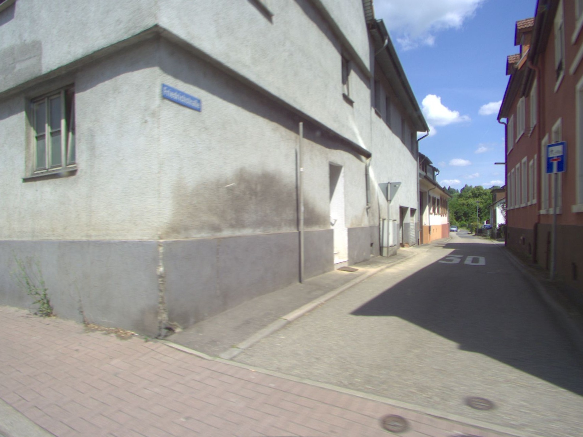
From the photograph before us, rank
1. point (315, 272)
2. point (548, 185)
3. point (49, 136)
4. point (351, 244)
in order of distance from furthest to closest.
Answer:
point (548, 185) > point (351, 244) > point (315, 272) > point (49, 136)

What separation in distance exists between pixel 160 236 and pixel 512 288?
6574 mm

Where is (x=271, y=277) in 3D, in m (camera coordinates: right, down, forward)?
(-0.34, 0.95, 5.99)

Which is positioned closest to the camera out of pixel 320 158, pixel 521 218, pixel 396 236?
pixel 320 158

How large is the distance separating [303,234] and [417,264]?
5776 mm

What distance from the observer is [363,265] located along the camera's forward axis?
10000mm

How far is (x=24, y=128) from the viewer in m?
5.55

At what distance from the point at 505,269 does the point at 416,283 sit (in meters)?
4.69

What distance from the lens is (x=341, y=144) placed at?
944cm

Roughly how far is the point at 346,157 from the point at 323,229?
2601 millimetres

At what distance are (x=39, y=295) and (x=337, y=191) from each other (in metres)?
6.90

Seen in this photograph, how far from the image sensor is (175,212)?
4.16 metres

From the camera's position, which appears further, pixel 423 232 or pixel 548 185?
pixel 423 232

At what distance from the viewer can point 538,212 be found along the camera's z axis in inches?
455

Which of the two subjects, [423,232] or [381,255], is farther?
[423,232]

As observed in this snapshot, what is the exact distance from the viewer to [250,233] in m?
5.59

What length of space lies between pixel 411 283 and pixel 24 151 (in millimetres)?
7324

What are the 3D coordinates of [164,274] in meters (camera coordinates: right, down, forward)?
(-1.41, 0.60, 3.94)

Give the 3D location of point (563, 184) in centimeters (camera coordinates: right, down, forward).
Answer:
(611, -74, 816)

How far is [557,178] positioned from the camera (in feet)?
30.6

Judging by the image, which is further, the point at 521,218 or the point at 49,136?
the point at 521,218

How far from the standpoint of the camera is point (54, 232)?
5009 mm

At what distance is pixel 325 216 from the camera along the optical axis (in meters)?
8.29
